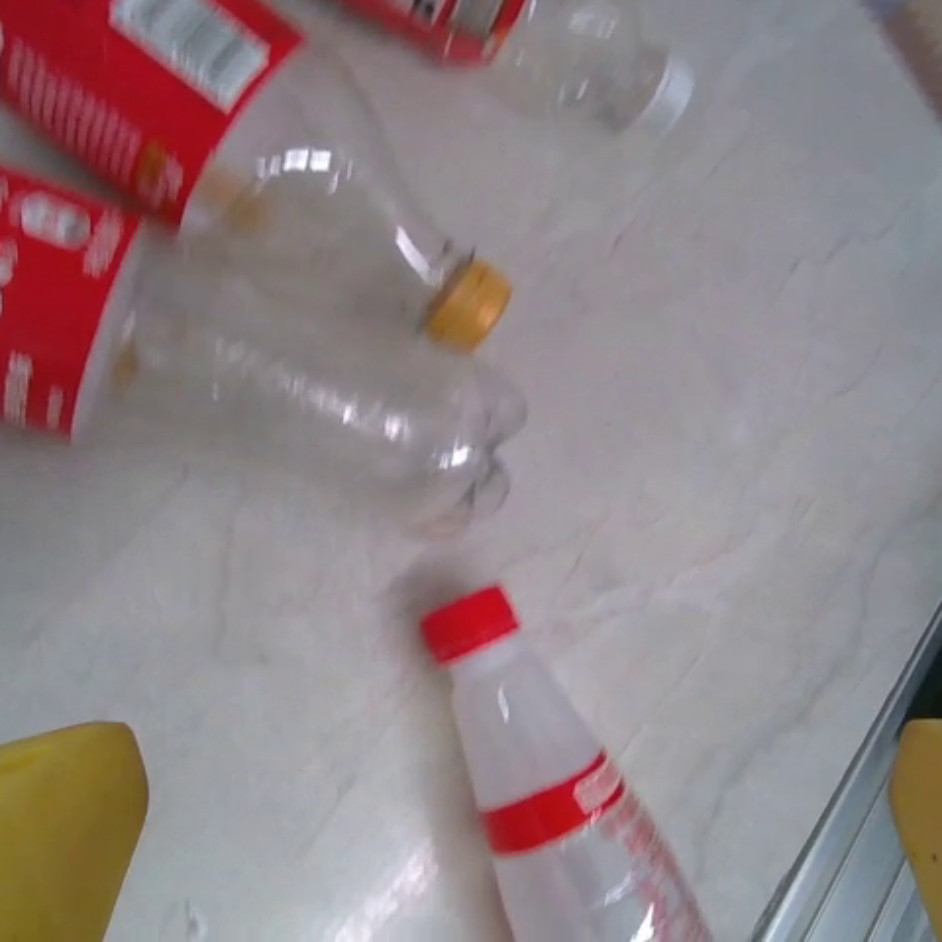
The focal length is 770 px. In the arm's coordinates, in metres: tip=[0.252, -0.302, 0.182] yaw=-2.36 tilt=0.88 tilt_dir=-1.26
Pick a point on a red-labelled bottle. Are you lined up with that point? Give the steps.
Red-labelled bottle: pixel (585, 864)
Going straight down, the gripper lands at: (255, 734)
Offset right in the picture ≈ 0.086 m
Offset up in the picture ≈ -0.036 m
Picture right, in the arm's axes = (cos(yaw), sin(yaw)) = (cos(-2.36), sin(-2.36)) = (-0.710, -0.704)
Picture up, in the arm's axes = (-sin(yaw), cos(yaw)) = (0.704, -0.710)
Move = offset right × picture right + offset up × picture up = 0.086 × (-0.710, -0.704) + (-0.036) × (0.704, -0.710) = (-0.086, -0.035) m
New position = tip + move = (0.252, -0.302) + (-0.086, -0.035) = (0.166, -0.337) m
Length of the move = √((-0.086)² + (-0.035)²) = 0.093 m
Lined up (within 0.02 m)? 0.093 ≥ 0.02, so no
